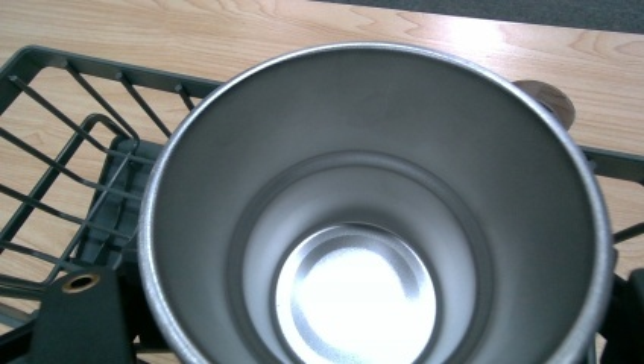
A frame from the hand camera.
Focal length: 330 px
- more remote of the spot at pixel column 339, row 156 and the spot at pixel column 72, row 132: spot at pixel column 72, row 132
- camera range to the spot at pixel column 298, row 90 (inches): 3
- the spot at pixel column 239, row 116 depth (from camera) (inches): 3
